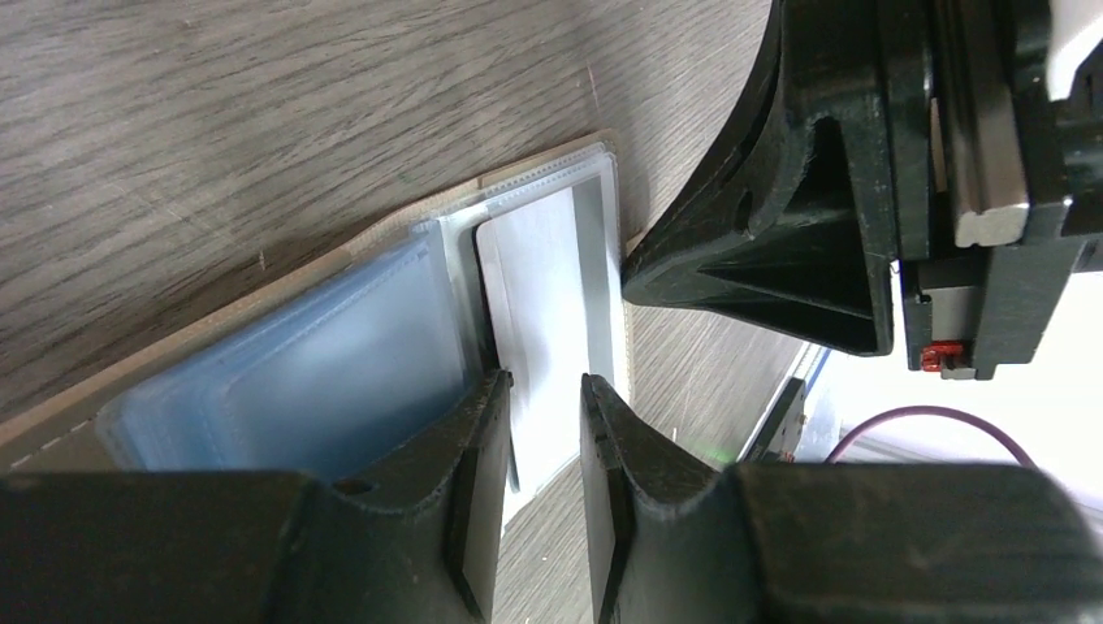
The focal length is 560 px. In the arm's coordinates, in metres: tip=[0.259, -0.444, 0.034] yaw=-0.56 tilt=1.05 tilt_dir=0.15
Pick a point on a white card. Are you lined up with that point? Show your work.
White card: at (553, 298)
Where the gripper would land if it went straight down: (503, 371)
Gap right in the image ≈ 0.017 m
Gap up in the image ≈ 0.019 m
Image right, in the arm's axes = (cos(yaw), sin(yaw)) = (cos(-0.56), sin(-0.56)) = (0.847, -0.531)
Image up, in the arm's axes = (-sin(yaw), cos(yaw)) = (0.531, 0.847)
Move = gap right * image right + gap up * image up = 0.017 * (0.847, -0.531) + 0.019 * (0.531, 0.847) = (0.024, 0.007) m
New position = tip + move = (0.259, -0.444) + (0.024, 0.007) = (0.283, -0.437) m
Length of the move = sqrt(0.024^2 + 0.007^2) = 0.025 m
Lined up (within 0.02 m)? 0.025 >= 0.02, so no
